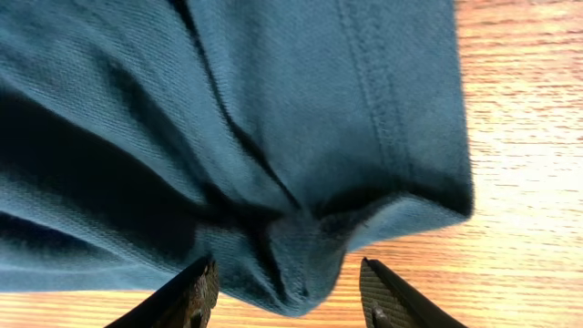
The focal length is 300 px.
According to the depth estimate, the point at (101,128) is 9.5 cm from the camera.
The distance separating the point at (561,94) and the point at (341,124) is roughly 5.8 cm.
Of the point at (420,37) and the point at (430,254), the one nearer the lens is the point at (420,37).
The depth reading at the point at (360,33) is 7.2 cm.
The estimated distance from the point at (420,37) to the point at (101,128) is 9.7 cm.
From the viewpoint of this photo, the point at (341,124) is 8.7 cm away.
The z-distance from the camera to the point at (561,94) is 7.7 cm.
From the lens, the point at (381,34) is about 7.2 cm away.
